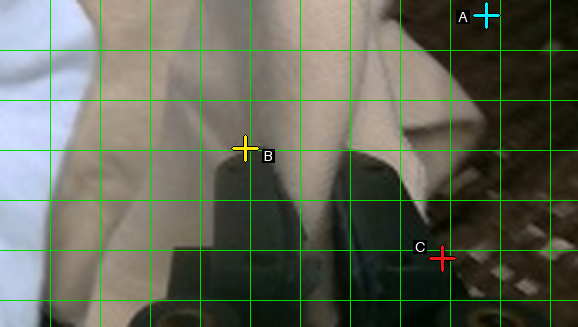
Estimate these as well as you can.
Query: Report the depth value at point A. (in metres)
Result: 0.273
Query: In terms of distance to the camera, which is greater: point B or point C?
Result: point B
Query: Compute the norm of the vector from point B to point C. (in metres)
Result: 0.051
